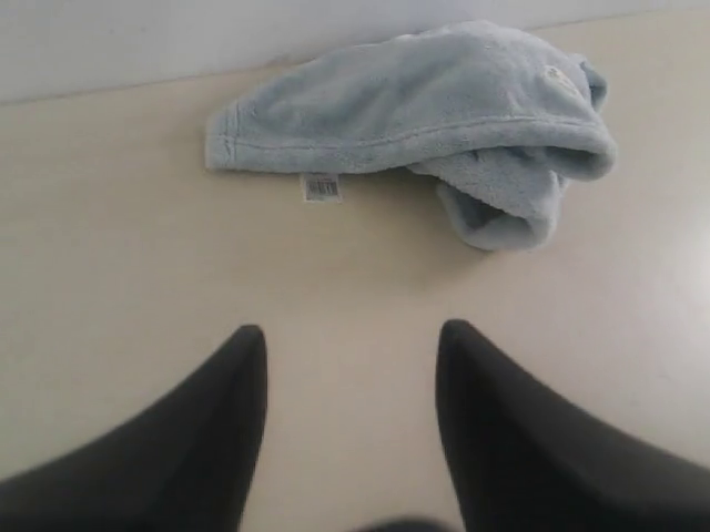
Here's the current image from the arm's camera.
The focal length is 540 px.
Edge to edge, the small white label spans 26 mm.
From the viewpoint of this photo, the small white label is 397 mm away.
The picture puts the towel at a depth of 376 mm.
